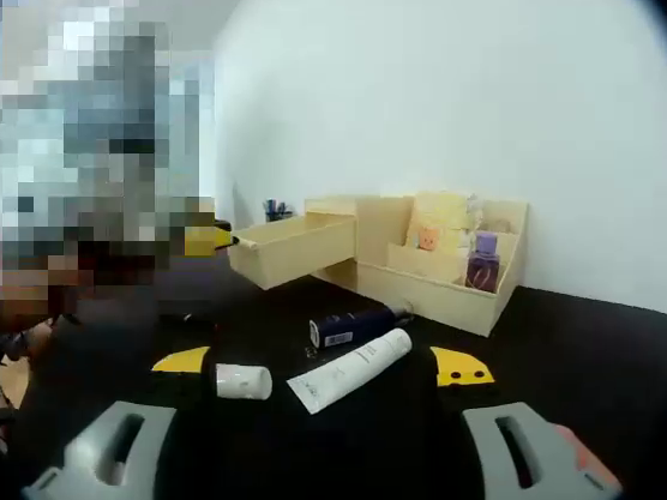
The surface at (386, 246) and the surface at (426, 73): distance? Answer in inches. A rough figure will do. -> About 15 in, straight-line.
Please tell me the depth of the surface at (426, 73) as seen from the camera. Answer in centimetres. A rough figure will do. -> Around 42 cm.
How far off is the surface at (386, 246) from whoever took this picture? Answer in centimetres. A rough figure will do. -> The camera is 42 cm from the surface at (386, 246).
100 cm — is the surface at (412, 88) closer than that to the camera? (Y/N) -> Y
